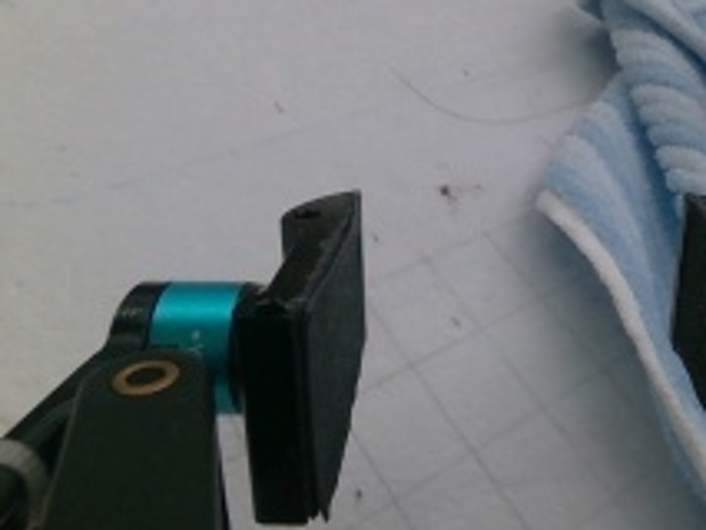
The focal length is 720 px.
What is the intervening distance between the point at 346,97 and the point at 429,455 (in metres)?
0.118

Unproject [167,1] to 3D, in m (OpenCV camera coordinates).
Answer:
(-0.062, -0.090, 0.248)

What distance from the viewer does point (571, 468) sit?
15.2cm

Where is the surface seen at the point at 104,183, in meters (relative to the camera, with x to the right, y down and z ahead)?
(-0.063, -0.021, 0.193)

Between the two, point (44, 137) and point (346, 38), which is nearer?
point (44, 137)

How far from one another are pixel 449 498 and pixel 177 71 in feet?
0.494

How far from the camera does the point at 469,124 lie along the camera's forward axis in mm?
221

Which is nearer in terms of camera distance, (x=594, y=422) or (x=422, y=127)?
(x=594, y=422)

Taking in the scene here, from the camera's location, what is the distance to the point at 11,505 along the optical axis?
67 mm

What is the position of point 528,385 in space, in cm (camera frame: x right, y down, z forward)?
(4.1, 2.8, 16.4)

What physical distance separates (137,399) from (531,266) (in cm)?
13.6

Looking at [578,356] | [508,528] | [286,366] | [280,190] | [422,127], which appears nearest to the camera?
[286,366]

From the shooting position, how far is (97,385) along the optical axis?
0.070 m

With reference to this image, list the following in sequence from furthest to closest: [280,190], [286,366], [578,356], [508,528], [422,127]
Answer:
[422,127]
[280,190]
[578,356]
[508,528]
[286,366]

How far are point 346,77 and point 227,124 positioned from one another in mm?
43

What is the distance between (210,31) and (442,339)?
13.5cm

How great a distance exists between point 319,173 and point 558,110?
8.5 centimetres

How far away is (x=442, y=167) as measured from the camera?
208mm

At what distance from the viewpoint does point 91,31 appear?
23.3 cm

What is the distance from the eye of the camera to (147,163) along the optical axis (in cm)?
19.9

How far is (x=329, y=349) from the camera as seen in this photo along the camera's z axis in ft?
0.272

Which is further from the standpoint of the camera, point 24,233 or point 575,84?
point 575,84

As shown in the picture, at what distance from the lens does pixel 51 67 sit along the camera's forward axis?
0.221 m
